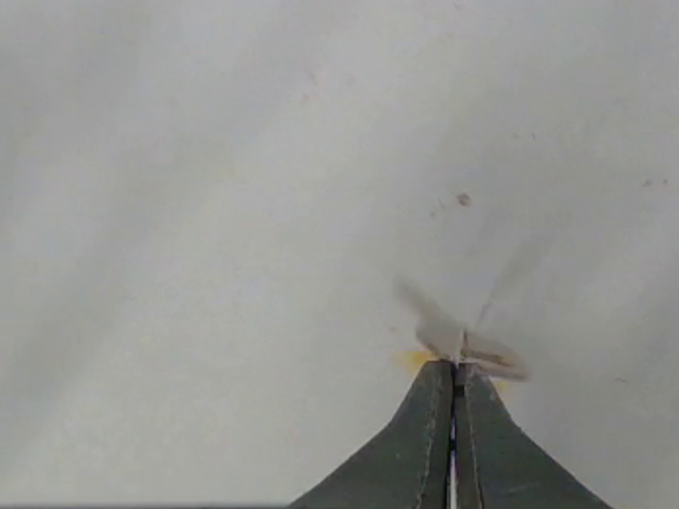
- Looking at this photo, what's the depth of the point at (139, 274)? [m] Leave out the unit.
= 0.270
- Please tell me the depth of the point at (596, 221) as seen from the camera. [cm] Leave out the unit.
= 23.2
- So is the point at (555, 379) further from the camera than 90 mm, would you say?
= yep
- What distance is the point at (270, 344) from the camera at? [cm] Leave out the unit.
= 25.1
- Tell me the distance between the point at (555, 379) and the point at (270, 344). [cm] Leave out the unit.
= 9.1
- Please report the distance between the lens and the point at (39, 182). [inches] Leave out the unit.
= 11.4
